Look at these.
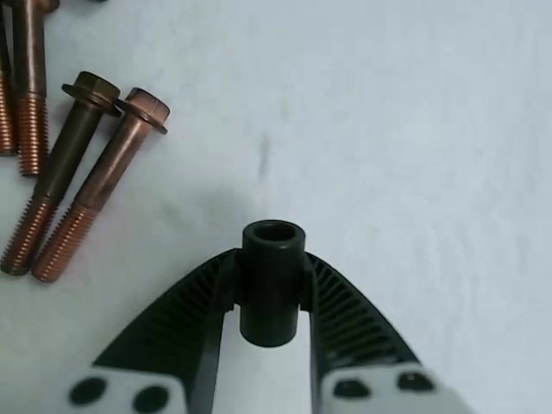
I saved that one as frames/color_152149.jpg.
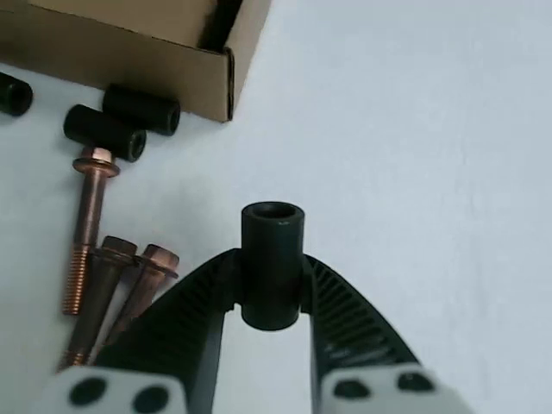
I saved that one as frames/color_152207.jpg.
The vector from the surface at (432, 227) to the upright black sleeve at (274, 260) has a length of 0.12 m.
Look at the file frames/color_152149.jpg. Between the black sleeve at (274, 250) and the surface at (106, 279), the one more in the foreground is the black sleeve at (274, 250).
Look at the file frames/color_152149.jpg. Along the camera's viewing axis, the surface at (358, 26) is 0.16 m out.
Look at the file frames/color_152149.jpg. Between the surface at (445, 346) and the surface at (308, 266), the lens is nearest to the surface at (308, 266).
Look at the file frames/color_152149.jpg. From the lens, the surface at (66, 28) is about 0.15 m away.
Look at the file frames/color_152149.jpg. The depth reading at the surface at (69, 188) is 0.14 m.
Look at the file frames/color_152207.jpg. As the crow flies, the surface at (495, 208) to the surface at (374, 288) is 0.09 m.
